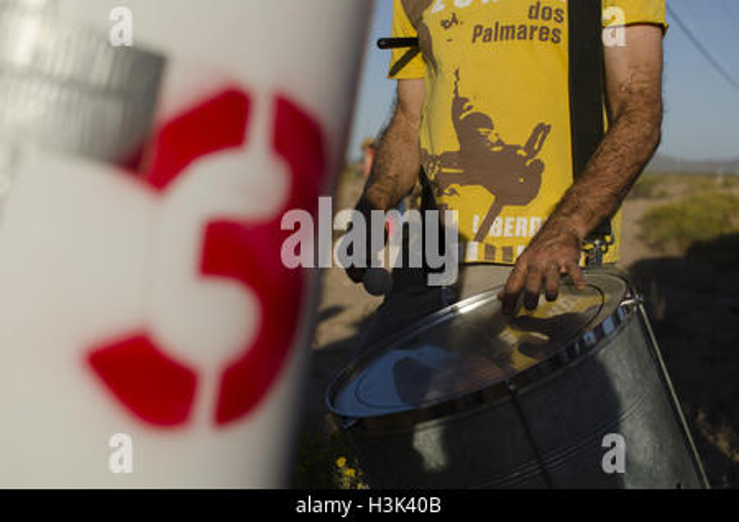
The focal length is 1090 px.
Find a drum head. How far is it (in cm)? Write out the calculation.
Location: (472, 350)
Opposite edges: (330, 402), (626, 288)
Span in the image = sqrt((626 - 330)^2 + (402 - 288)^2) = 317 px
Actual span ≈ 36.2 cm
Depth = focal length * actual span / span in the image = 1090 * 36.2 / 317 = 124.5 cm
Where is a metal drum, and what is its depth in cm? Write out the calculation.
Location: (521, 398)
Opposite edges: (327, 401), (672, 394)
Span in the image = sqrt((672 - 327)^2 + (401 - 394)^2) = 345 px
Actual span ≈ 35.3 cm
Depth = focal length * actual span / span in the image = 1090 * 35.3 / 345 = 111.5 cm
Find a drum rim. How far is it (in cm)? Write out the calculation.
Location: (493, 389)
Opposite edges: (332, 412), (634, 314)
Span in the image = sqrt((634 - 332)^2 + (412 - 314)^2) = 318 px
Actual span ≈ 31.8 cm
Depth = focal length * actual span / span in the image = 1090 * 31.8 / 318 = 109.0 cm
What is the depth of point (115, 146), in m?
0.825
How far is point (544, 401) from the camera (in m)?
1.078
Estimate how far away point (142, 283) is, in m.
0.830
